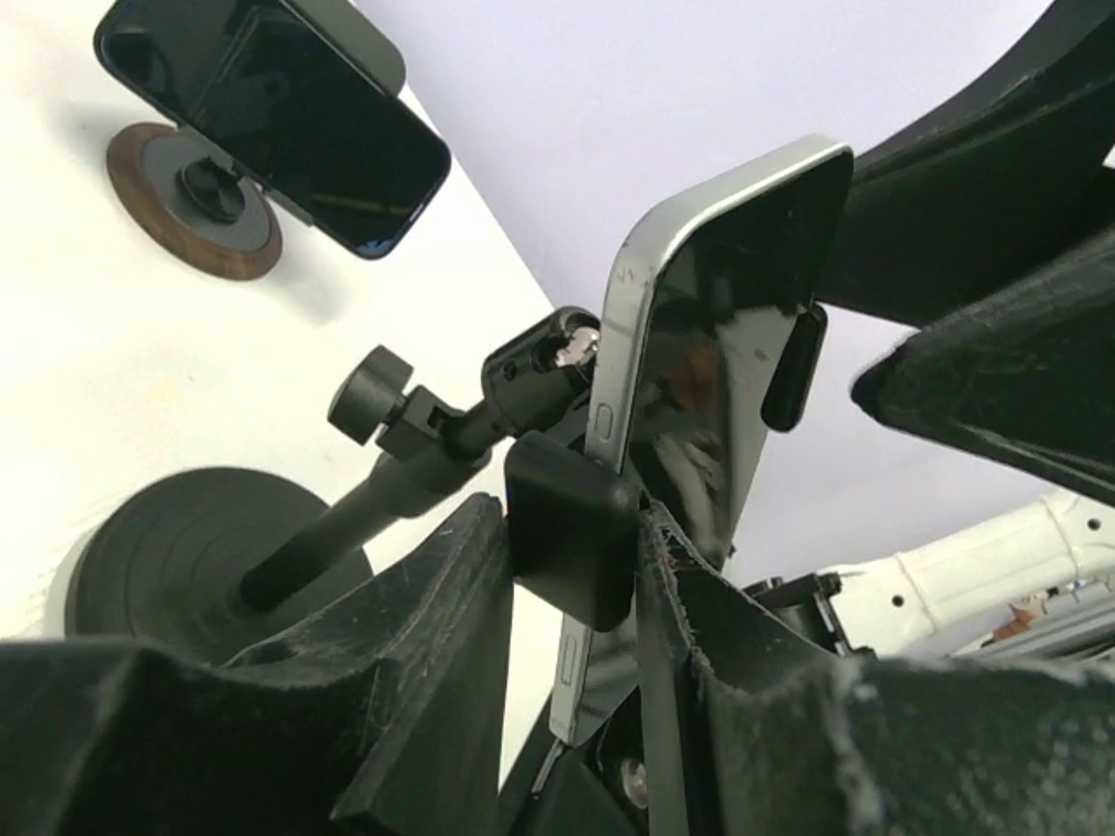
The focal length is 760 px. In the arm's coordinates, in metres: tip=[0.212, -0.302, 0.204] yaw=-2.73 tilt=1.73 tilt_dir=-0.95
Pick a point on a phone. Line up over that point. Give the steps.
Phone: pixel (230, 61)
Going straight down, the gripper lands at: (573, 509)
Error right in the picture: about -0.128 m
Error up in the picture: about 0.245 m
Picture right, in the arm's axes = (cos(yaw), sin(yaw)) = (cos(-2.73), sin(-2.73)) = (-0.916, -0.400)
Picture up, in the arm's axes = (-sin(yaw), cos(yaw)) = (0.400, -0.916)
Move = error right * picture right + error up * picture up = -0.128 * (-0.916, -0.400) + 0.245 * (0.400, -0.916) = (0.215, -0.173) m
Goal = tip + move = (0.212, -0.302) + (0.215, -0.173) = (0.427, -0.475) m
Distance to move = sqrt(0.215^2 + (-0.173)^2) = 0.276 m
Lined up already (within 0.02 m)? 0.276 >= 0.02, so no
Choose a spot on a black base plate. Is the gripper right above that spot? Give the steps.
Black base plate: pixel (169, 556)
Going straight down, the gripper lands at: (573, 509)
Error right in the picture: about -0.017 m
Error up in the picture: about 0.082 m, ignoring height (the point only appears below the landing spot because of the viewpoint)
Picture right, in the arm's axes = (cos(yaw), sin(yaw)) = (cos(-2.73), sin(-2.73)) = (-0.916, -0.400)
Picture up, in the arm's axes = (-sin(yaw), cos(yaw)) = (0.400, -0.916)
Move = error right * picture right + error up * picture up = -0.017 * (-0.916, -0.400) + 0.082 * (0.400, -0.916) = (0.048, -0.068) m
Goal = tip + move = (0.212, -0.302) + (0.048, -0.068) = (0.260, -0.370) m
Distance to move = sqrt(0.048^2 + (-0.068)^2) = 0.083 m
Lined up (within 0.02 m)? 0.083 >= 0.02, so no
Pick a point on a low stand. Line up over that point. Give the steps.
Low stand: pixel (199, 208)
Going straight down, the gripper lands at: (573, 509)
Error right in the picture: about -0.098 m
Error up in the picture: about 0.260 m
Picture right, in the arm's axes = (cos(yaw), sin(yaw)) = (cos(-2.73), sin(-2.73)) = (-0.916, -0.400)
Picture up, in the arm's axes = (-sin(yaw), cos(yaw)) = (0.400, -0.916)
Move = error right * picture right + error up * picture up = -0.098 * (-0.916, -0.400) + 0.260 * (0.400, -0.916) = (0.194, -0.199) m
Goal = tip + move = (0.212, -0.302) + (0.194, -0.199) = (0.406, -0.501) m
Distance to move = sqrt(0.194^2 + (-0.199)^2) = 0.278 m
Lined up already (within 0.02 m)? 0.278 >= 0.02, so no
